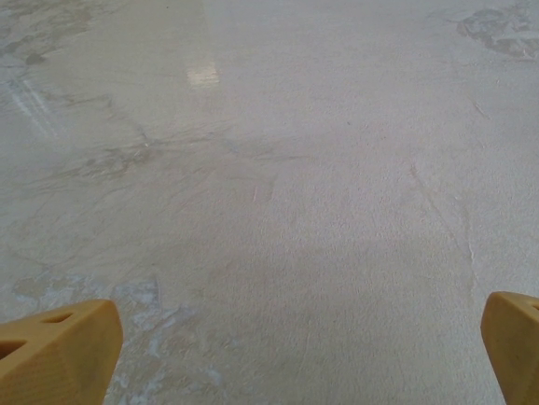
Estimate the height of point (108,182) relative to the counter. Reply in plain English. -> It's 0.0 centimetres up.
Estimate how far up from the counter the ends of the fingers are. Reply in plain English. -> The drop is 7.0 centimetres.
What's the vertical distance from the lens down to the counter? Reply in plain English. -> It's 16.4 centimetres up.
